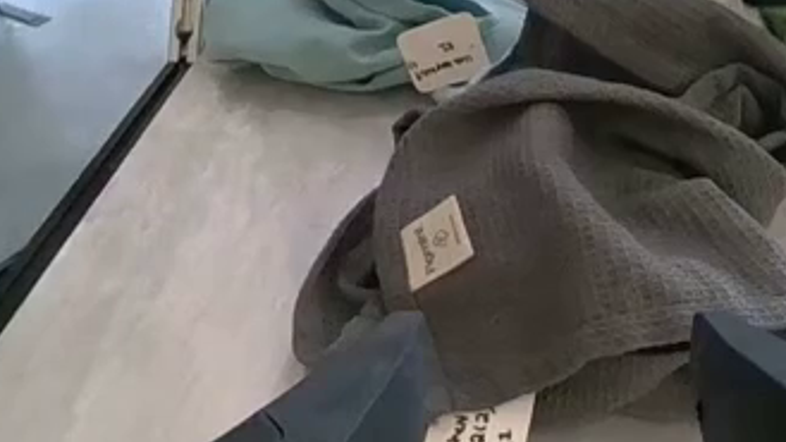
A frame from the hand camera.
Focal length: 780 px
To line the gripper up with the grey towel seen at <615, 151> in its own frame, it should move 35mm right and 27mm down.
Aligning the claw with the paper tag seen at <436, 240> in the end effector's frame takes 33mm left and 55mm down.
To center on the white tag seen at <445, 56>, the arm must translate left.
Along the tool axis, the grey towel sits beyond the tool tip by 190mm.
